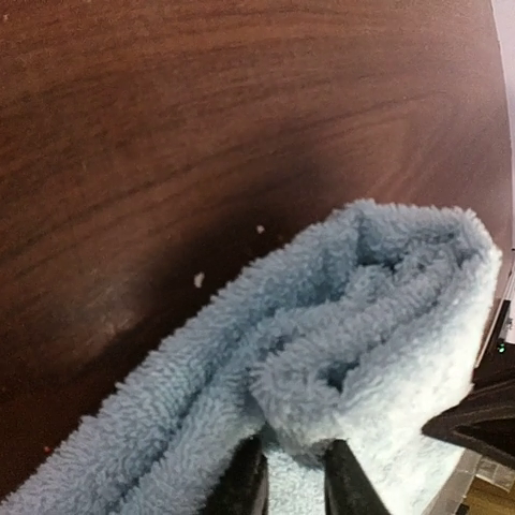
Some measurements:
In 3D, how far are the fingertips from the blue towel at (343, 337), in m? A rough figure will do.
0.04 meters.
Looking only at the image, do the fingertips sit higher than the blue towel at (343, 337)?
No.
